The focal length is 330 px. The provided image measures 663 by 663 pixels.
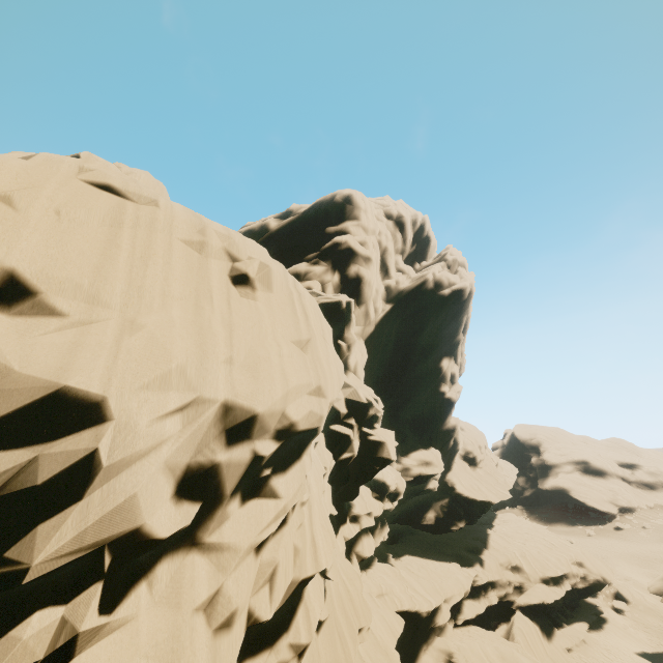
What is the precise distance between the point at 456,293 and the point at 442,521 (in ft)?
83.4

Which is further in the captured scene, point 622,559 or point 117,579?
point 622,559

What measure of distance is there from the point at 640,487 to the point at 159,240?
105 m

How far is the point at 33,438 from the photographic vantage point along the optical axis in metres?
4.90

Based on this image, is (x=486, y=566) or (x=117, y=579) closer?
(x=117, y=579)

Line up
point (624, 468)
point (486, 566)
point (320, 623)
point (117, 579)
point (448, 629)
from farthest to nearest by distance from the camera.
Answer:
1. point (624, 468)
2. point (486, 566)
3. point (448, 629)
4. point (320, 623)
5. point (117, 579)

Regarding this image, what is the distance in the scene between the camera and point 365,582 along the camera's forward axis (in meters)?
24.1

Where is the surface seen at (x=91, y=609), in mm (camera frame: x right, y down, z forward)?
(-3575, 4146, 4941)

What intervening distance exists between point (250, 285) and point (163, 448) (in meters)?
5.96

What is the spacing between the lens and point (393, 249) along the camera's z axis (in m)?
33.3

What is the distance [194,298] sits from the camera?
28.3 ft

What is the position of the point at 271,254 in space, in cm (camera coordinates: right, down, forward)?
(-500, -648, 2783)

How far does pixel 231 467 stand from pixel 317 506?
15.2 ft

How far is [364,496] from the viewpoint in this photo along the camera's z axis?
77.1 ft

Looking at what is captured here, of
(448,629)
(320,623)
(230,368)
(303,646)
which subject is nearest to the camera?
(230,368)

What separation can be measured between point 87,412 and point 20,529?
5.41 ft

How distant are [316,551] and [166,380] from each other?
634cm

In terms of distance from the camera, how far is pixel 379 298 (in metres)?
30.3

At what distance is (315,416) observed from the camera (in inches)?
348

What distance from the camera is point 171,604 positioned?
5.85 metres

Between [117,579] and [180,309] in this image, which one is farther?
[180,309]

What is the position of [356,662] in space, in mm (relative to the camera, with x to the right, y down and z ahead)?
(1138, 14836, 14859)

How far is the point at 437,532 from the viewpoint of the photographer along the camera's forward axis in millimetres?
37375
